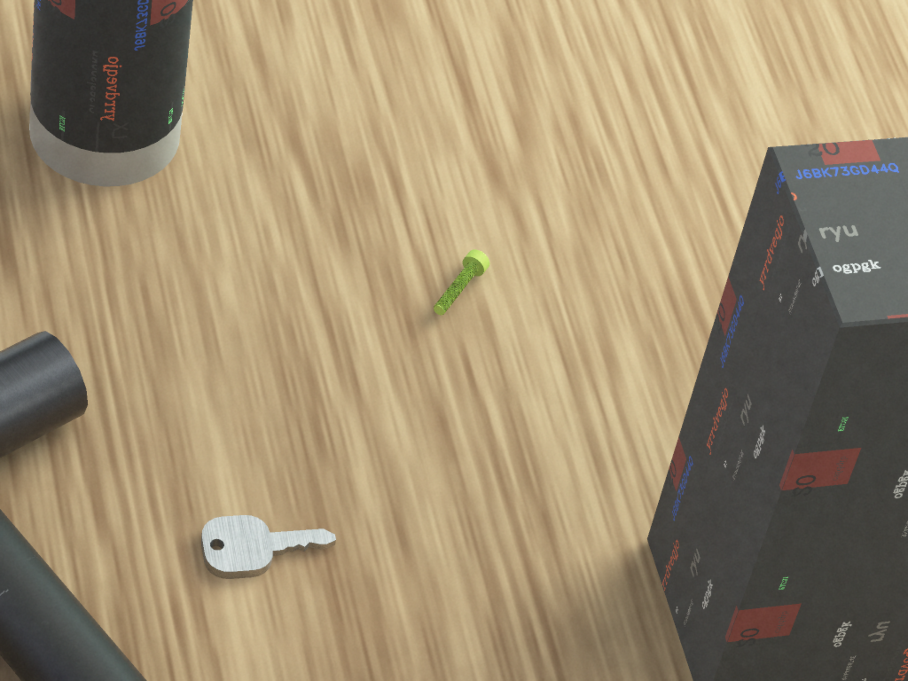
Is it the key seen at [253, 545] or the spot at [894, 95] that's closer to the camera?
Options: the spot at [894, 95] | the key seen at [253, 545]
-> the key seen at [253, 545]
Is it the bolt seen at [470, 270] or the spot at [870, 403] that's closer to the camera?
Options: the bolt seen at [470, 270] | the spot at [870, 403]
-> the spot at [870, 403]
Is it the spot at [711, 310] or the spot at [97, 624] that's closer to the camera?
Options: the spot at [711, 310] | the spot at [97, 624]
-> the spot at [97, 624]
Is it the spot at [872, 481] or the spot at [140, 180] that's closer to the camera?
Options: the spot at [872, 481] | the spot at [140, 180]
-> the spot at [872, 481]
